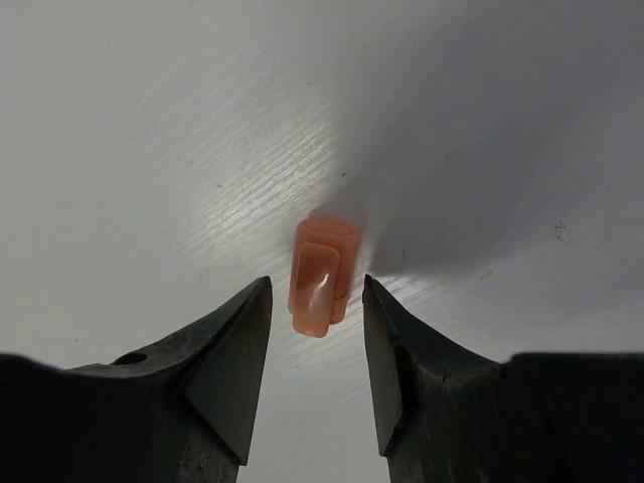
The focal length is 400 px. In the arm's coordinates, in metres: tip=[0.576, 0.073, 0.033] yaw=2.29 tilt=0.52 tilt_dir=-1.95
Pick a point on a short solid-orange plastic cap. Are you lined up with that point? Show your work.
Short solid-orange plastic cap: pixel (322, 264)
Going straight down, the gripper lands at: (316, 288)
Offset right in the picture ≈ 0.002 m
Offset up in the picture ≈ 0.010 m
Picture right, in the arm's axes = (cos(yaw), sin(yaw)) = (cos(2.29), sin(2.29)) = (-0.659, 0.752)
Picture up, in the arm's axes = (-sin(yaw), cos(yaw)) = (-0.752, -0.659)
Move = offset right · picture right + offset up · picture up = 0.002 · (-0.659, 0.752) + 0.010 · (-0.752, -0.659) = (-0.009, -0.005) m
New position = tip + move = (0.576, 0.073) + (-0.009, -0.005) = (0.567, 0.068) m
Length of the move = √((-0.009)² + (-0.005)²) = 0.010 m
Lined up (within 0.02 m)? 0.010 < 0.02, so yes
